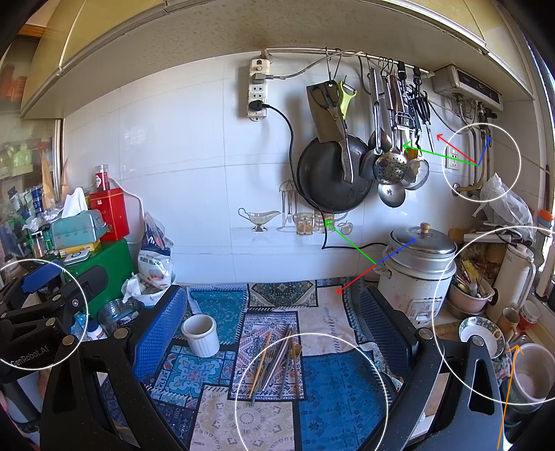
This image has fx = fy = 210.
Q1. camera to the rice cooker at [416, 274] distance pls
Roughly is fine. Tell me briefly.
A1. The rice cooker at [416, 274] sits 46 centimetres from the camera.

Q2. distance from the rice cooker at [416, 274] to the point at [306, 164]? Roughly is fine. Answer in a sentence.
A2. A string stretched from the rice cooker at [416, 274] to the point at [306, 164] would measure 42 centimetres.

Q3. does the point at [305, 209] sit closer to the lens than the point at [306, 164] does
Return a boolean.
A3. false

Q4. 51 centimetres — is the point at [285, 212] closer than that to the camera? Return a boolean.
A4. false

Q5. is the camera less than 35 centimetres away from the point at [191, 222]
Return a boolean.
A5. false

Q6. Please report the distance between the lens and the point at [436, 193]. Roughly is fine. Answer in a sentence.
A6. The camera sees the point at [436, 193] at a depth of 61 centimetres.

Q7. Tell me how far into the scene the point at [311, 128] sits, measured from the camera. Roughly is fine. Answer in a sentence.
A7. The point at [311, 128] appears at a camera distance of 58 centimetres.

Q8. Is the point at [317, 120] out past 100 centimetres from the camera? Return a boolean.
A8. false

